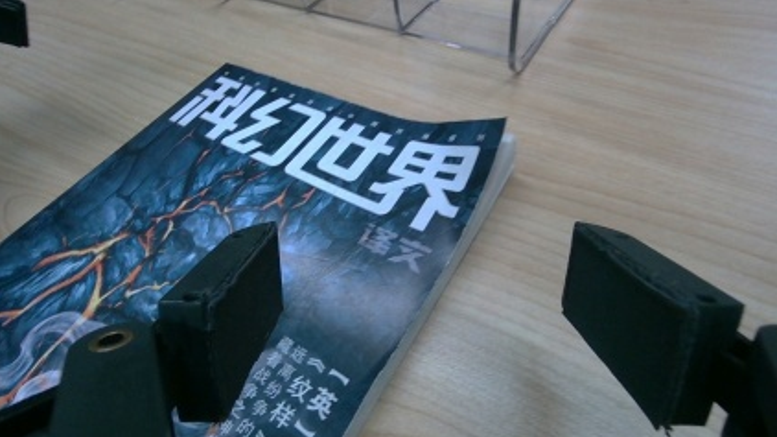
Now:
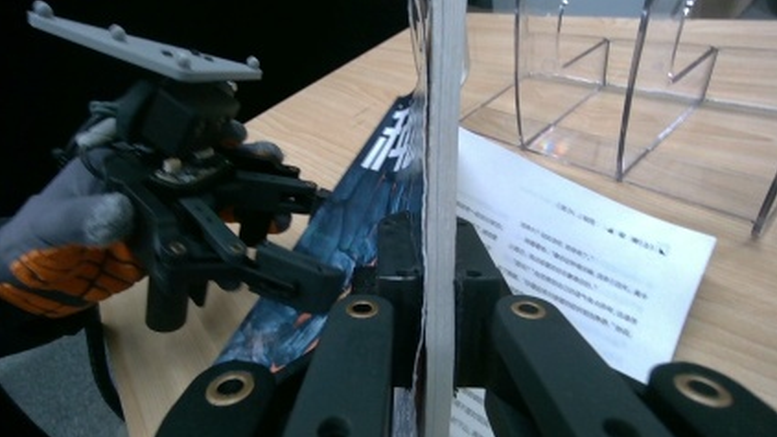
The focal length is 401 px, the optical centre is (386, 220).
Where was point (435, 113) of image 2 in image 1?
moved
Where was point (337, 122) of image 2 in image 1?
out of view
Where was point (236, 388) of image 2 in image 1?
on the gripper
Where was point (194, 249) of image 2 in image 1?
out of view
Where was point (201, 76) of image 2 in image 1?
out of view
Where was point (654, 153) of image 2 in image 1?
[439, 5]
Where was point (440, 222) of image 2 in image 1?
moved
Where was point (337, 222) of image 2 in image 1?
moved
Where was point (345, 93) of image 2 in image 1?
out of view
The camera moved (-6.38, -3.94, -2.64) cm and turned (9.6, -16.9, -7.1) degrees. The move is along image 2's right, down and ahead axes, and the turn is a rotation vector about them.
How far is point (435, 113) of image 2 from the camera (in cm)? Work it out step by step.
Match in image 1: it moved, so can't triangulate
Depth by eye: about 6.8 cm
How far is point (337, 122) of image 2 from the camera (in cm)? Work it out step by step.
Match in image 1: out of view, so can't triangulate
Depth by eye: about 45.3 cm
